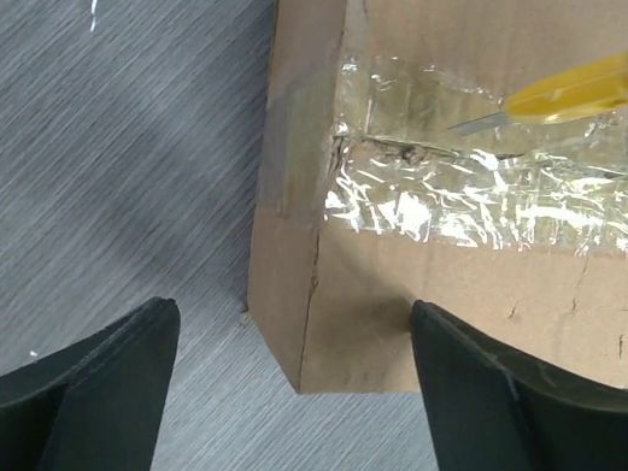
In this image, the depth of point (565, 427) is roughly six centimetres.
Measured point to point, point (565, 427) and point (162, 287) are twenty centimetres apart.
Point (21, 322) sits twenty-one centimetres from the camera.
The distance between the lens and point (509, 401) is eight centimetres.
The estimated depth of point (483, 401) from the camera is nine centimetres.
From the viewpoint of this photo, point (541, 290) is seventeen centimetres away.
Seen from the camera, point (162, 287) lies at a depth of twenty-three centimetres.
